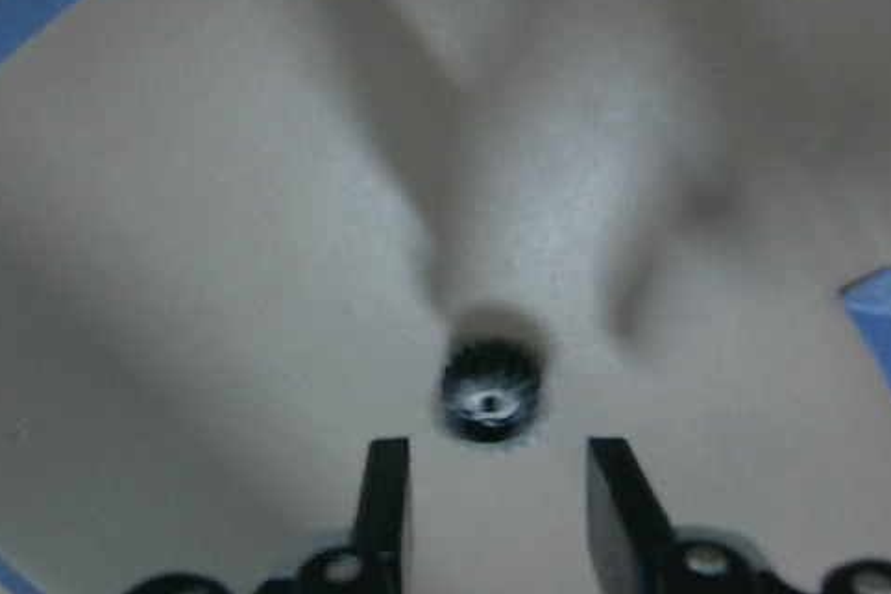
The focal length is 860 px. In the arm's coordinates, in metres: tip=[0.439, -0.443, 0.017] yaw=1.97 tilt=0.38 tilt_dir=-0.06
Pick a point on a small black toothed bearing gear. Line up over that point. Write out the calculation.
Small black toothed bearing gear: at (490, 389)
Going straight down, the gripper lands at: (510, 396)
Error right in the picture ≈ -0.005 m
Error up in the picture ≈ 0.002 m
Picture right, in the arm's axes = (cos(yaw), sin(yaw)) = (cos(1.97), sin(1.97)) = (-0.389, 0.921)
Picture up, in the arm's axes = (-sin(yaw), cos(yaw)) = (-0.921, -0.389)
Move = error right × picture right + error up × picture up = -0.005 × (-0.389, 0.921) + 0.002 × (-0.921, -0.389) = (0.000, -0.005) m
New position = tip + move = (0.439, -0.443) + (0.000, -0.005) = (0.439, -0.448) m
Distance to move = √(0.000² + (-0.005)²) = 0.005 m
Lined up to begin with (within 0.02 m)? 0.005 < 0.02, so yes
